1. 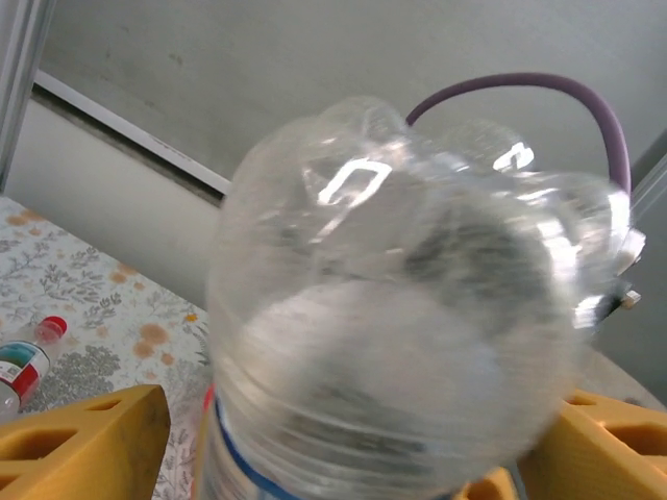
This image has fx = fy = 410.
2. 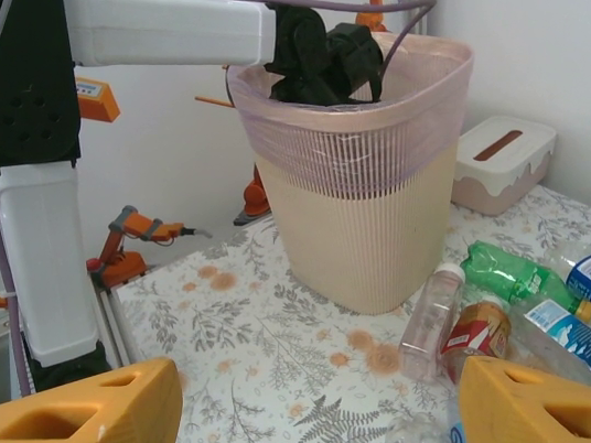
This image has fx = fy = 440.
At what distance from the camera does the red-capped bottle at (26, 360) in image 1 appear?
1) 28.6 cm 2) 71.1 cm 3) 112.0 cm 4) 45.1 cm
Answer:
4
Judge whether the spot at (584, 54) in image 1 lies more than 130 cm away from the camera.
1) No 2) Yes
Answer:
1
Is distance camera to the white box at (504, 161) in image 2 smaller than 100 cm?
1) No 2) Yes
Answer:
2
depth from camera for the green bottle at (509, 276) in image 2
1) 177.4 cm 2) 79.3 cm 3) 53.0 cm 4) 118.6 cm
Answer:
3
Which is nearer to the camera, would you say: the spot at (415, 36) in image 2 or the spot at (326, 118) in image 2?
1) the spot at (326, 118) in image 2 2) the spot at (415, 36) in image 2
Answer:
1
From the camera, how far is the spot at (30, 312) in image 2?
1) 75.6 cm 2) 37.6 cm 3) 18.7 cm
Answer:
2
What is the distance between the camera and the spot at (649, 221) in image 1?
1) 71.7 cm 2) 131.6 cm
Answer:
1
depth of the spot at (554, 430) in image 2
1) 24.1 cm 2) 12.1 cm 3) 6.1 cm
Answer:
3
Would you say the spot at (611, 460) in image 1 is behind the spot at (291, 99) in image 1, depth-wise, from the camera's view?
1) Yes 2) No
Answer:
2
